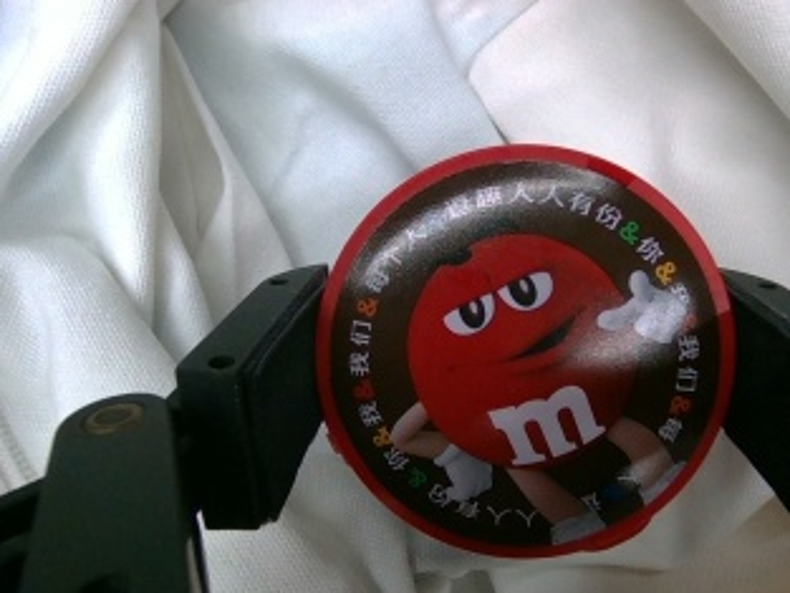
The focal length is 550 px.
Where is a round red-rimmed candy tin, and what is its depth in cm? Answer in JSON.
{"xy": [526, 324], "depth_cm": 7.2}
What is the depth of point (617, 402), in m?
0.073
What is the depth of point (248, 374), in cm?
6.6
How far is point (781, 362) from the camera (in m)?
0.075
